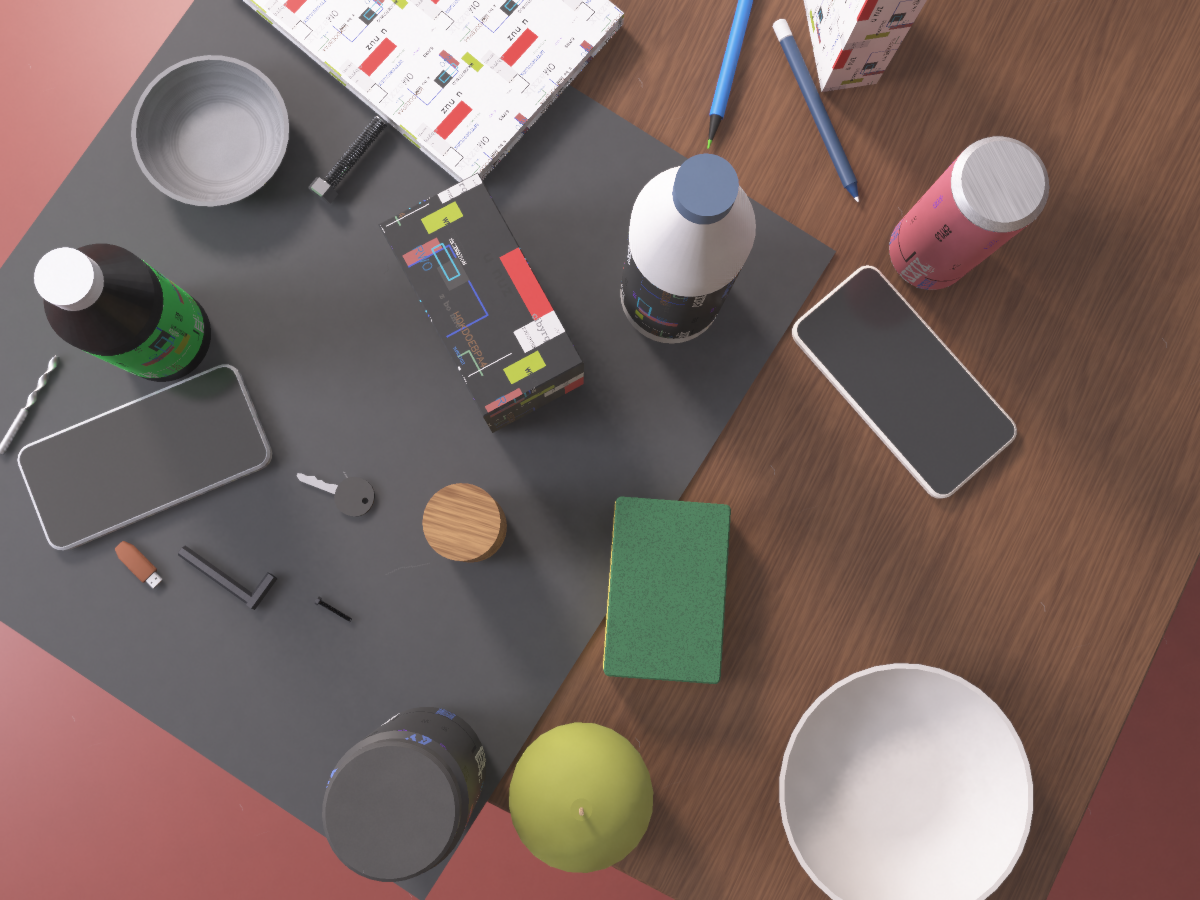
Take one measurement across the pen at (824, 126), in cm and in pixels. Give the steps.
Actual size ≈ 13.0 cm
Edges: (777, 20), (858, 201)
Size in pixels = √((858 − 777)² + (201 − 20)²) = 198 px
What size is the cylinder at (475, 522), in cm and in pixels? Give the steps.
Actual size ≈ 4.7 cm
Edges: (423, 522), (506, 522)
Size in pixels = 506 − 423 = 83 px
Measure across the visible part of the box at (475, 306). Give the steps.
Actual size ≈ 6.5 cm
Edges: (435, 329), (534, 275)
Size in pixels = √((534 − 435)² + (329 − 275)²) = 113 px
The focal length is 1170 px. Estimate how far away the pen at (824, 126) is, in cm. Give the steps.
Distance = focal length × actual size / size in pixels = 1170 × 13.0 / 198 = 76.8 cm
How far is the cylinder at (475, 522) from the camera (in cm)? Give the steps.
Distance = focal length × actual size / size in pixels = 1170 × 4.7 / 83 = 66.3 cm
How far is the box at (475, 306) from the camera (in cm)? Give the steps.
Distance = focal length × actual size / size in pixels = 1170 × 6.5 / 113 = 67.3 cm
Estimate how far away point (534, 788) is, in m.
0.648
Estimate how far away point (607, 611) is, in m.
0.709
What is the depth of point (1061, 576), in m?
0.735
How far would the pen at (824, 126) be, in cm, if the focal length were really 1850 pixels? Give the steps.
Distance = focal length × actual size / size in pixels = 1850 × 13.0 / 198 = 121.5 cm
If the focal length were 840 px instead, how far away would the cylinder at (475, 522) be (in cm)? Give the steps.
Distance = focal length × actual size / size in pixels = 840 × 4.7 / 83 = 47.6 cm
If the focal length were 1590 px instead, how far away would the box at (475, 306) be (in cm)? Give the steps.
Distance = focal length × actual size / size in pixels = 1590 × 6.5 / 113 = 91.5 cm
